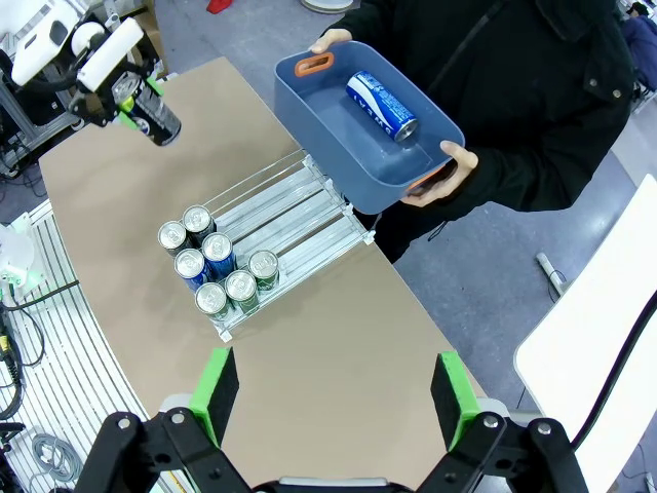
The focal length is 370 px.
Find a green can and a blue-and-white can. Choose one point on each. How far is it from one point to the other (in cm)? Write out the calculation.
Green can: at (263, 262), depth ≈ 61.4 cm
Blue-and-white can: at (384, 108), depth ≈ 57.6 cm
Gap across the image ≈ 32.6 cm
Depth gap = 61.4 − 57.6 = 3.8 cm
Distance = √(gap across the image² + depth gap²) = √(32.6² + 3.8²) = 32.8 cm
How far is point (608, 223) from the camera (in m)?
2.080
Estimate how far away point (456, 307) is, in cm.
177.3
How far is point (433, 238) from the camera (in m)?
1.863
